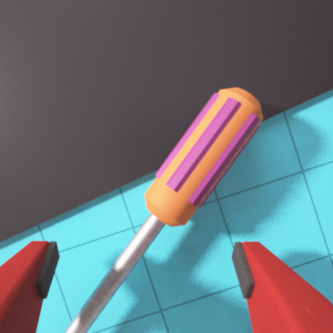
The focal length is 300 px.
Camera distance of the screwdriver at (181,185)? about 0.088 meters
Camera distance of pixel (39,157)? about 0.103 meters
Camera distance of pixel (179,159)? about 0.091 meters
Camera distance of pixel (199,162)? about 0.088 meters
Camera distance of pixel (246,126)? about 0.089 meters
